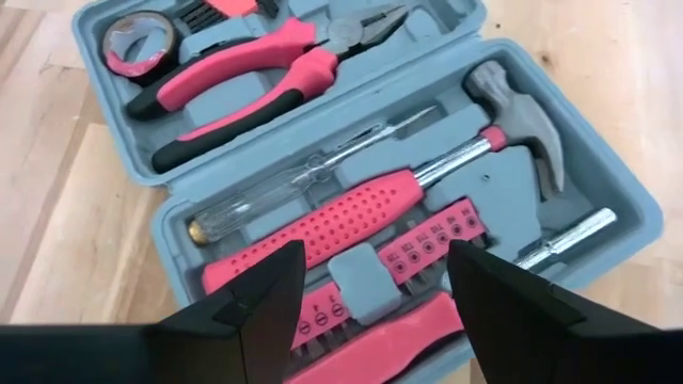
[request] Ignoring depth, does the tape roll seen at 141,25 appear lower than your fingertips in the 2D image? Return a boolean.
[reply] False
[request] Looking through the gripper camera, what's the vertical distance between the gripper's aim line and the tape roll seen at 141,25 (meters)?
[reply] 0.077 m up
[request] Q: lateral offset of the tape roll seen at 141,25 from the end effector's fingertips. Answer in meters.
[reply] 0.126 m left
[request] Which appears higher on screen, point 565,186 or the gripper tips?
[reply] Point 565,186
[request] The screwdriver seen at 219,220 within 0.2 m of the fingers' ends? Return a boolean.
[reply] True
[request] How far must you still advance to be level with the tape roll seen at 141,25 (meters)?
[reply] Around 0.120 m
